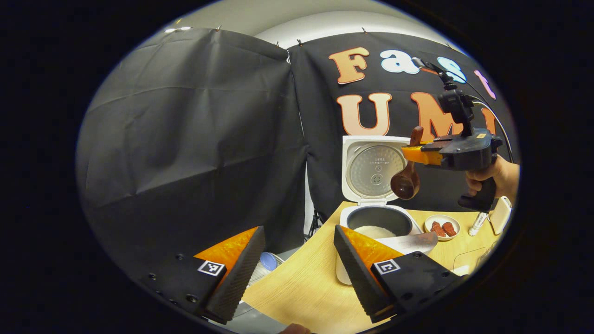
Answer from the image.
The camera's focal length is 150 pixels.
Is the distance from the camera to pixel (413, 211) greater than the distance to pixel (294, 223)? Yes or no? no
Is the distance from the camera to pixel (272, 244) greater than the distance to pixel (302, 255)? Yes or no? yes
Is the distance from the camera to pixel (217, 240) greater than the distance to pixel (293, 249)? Yes or no? no
Need depth of pixel (309, 207) from the camera. Measure in meters. approx. 1.199 m
Please determine how far apart pixel (272, 244) and pixel (413, 211) are. Measure in meters. approx. 0.971 m
